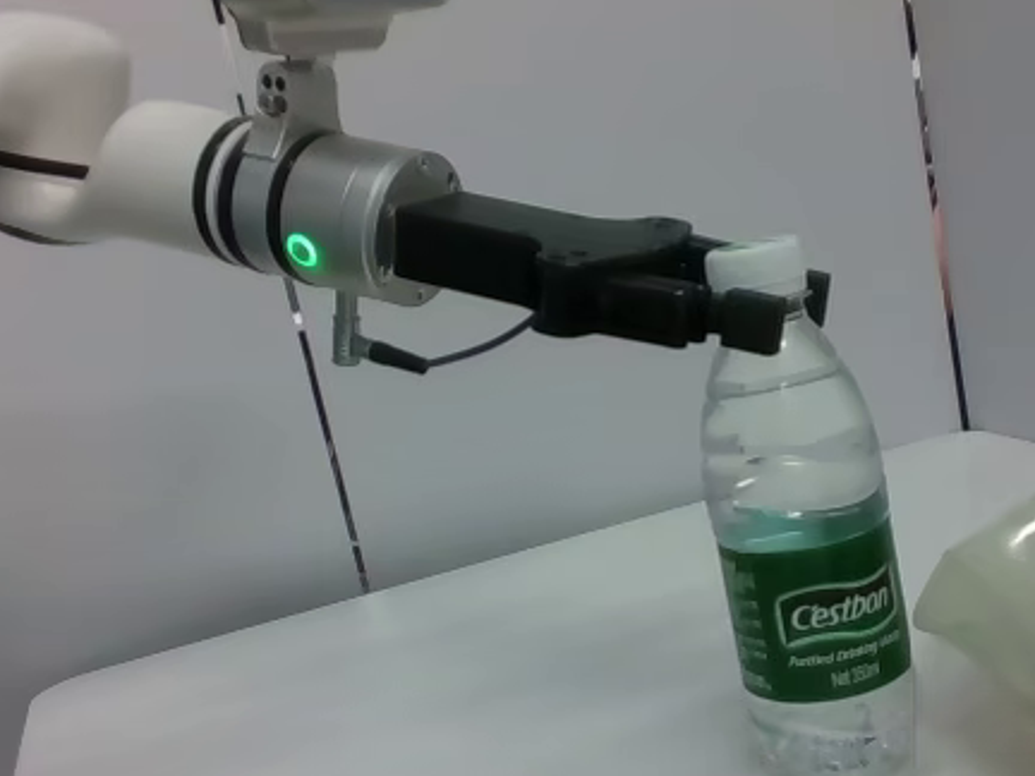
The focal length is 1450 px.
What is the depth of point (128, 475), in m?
0.834
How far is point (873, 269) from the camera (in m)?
0.929
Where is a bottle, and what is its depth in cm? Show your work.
Pixel: (787, 439)
Endpoints: (714, 530), (887, 503)
Apparent span = √((887 − 714)² + (530 − 503)²) = 175 px
True span ≈ 5.8 cm
Distance from the camera = focal length × true span / apparent span = 1450 × 5.8 / 175 = 48.1 cm
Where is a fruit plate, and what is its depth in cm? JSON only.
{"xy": [1021, 595], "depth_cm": 56.1}
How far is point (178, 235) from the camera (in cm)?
52.9
